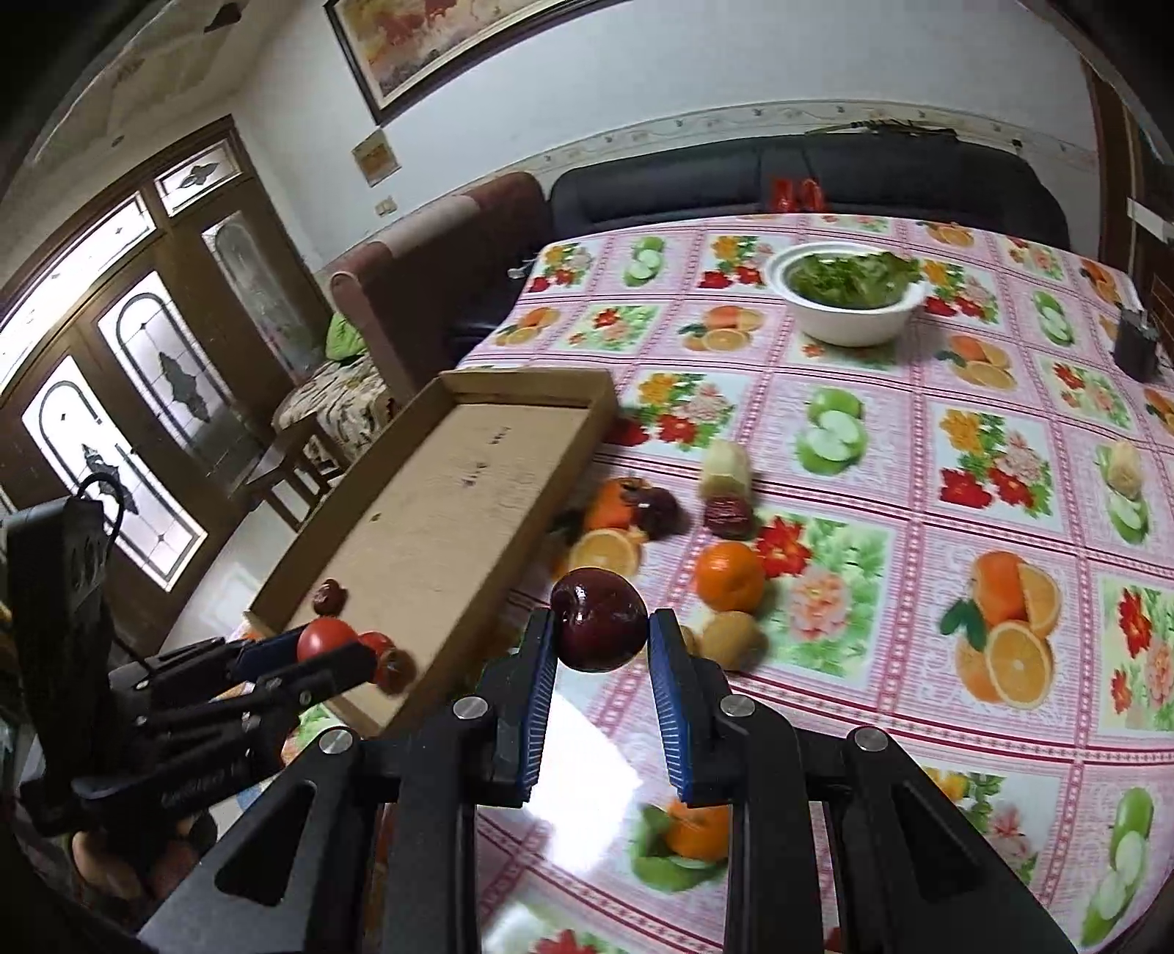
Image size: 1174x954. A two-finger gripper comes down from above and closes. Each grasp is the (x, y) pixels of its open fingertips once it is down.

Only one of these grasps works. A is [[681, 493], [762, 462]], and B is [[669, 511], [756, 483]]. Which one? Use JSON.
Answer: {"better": "A", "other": "blocked"}

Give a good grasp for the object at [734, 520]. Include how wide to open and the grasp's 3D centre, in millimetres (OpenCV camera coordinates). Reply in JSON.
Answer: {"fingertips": [[688, 494], [762, 492]], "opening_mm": 46, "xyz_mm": [75, -8, 262]}

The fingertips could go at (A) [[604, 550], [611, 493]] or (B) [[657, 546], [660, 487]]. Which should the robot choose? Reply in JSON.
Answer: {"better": "B", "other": "misses"}

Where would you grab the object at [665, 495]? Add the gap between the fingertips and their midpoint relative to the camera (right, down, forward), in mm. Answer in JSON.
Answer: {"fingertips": [[652, 474], [663, 562]], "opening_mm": 69, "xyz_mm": [35, 6, 269]}

